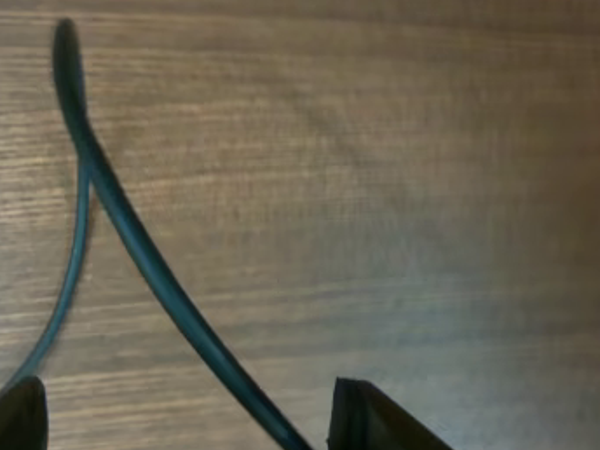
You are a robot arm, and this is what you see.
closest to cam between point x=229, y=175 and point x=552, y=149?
point x=229, y=175

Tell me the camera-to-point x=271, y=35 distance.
210 millimetres

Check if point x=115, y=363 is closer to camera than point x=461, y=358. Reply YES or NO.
YES

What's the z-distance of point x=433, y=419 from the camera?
238 millimetres

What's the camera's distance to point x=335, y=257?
223 millimetres

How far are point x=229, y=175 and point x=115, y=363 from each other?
80 millimetres

